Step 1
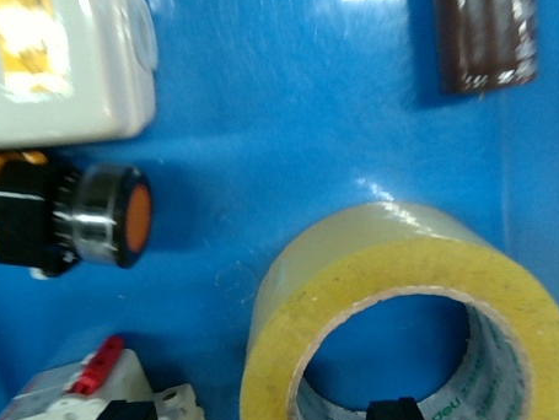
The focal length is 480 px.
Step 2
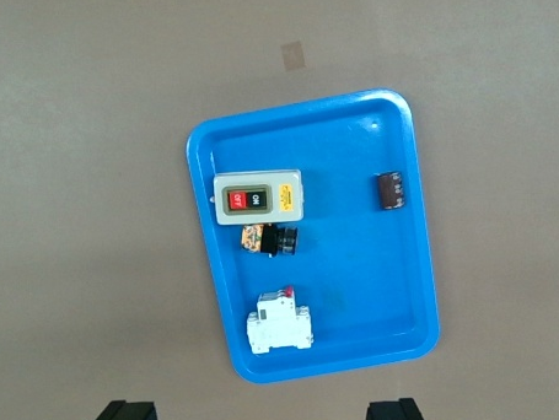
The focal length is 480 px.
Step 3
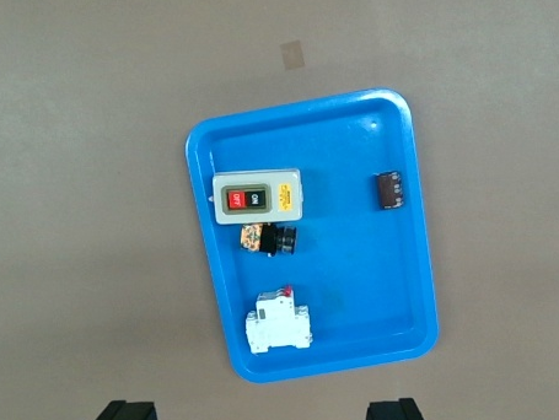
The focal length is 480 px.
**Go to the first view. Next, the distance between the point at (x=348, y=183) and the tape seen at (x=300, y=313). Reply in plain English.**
Going straight from the point at (x=348, y=183) to the tape seen at (x=300, y=313) covers 5.9 centimetres.

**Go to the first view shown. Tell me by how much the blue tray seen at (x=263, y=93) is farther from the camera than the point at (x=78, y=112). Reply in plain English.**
From the camera, the blue tray seen at (x=263, y=93) is more distant than the point at (x=78, y=112) by 4.8 centimetres.

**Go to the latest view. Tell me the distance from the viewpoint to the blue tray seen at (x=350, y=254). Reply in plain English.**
The camera sees the blue tray seen at (x=350, y=254) at a depth of 59.8 centimetres.

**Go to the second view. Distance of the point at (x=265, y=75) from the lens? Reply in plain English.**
In camera coordinates, the point at (x=265, y=75) has a depth of 57.6 centimetres.

